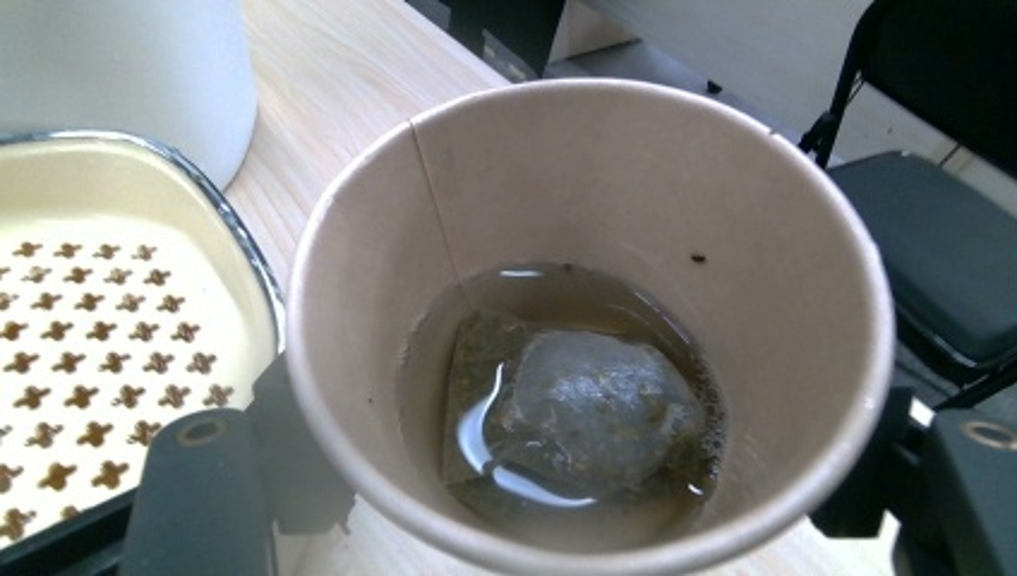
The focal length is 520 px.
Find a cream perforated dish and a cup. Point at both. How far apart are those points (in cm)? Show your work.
Cream perforated dish: pixel (142, 310), depth ≈ 15.5 cm
Cup: pixel (612, 176), depth ≈ 10.6 cm
Gap across the image ≈ 13.4 cm
Depth gap = 15.5 - 10.6 = 4.9 cm
Distance = √(gap across the image² + depth gap²) = √(13.4² + 4.9²) = 14.3 cm
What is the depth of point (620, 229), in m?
0.119
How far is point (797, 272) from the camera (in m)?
0.082
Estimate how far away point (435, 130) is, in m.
0.090
